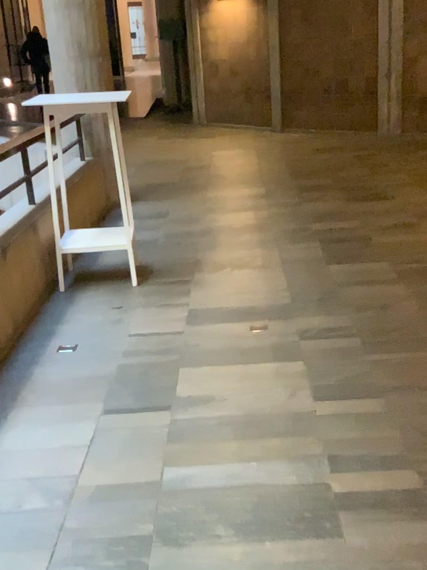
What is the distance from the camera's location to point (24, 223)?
4.37 metres

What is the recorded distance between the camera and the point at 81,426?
10.4 ft

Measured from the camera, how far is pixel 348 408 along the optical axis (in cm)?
314

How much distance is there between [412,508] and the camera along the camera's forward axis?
247 cm

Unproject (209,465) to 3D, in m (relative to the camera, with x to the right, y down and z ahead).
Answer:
(-0.01, 0.67, 2.81)

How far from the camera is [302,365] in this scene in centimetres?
357

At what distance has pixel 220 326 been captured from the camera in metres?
4.10

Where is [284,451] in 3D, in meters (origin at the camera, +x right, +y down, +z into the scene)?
(0.27, 0.63, 2.87)

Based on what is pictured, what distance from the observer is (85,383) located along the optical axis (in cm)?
355

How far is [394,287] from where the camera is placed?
4.48 meters

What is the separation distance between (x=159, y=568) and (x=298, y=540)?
43 centimetres

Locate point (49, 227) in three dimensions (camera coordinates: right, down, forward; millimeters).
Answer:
(-1018, -359, 4757)

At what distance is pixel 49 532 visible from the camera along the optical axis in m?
2.48

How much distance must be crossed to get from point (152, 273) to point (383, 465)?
2604mm
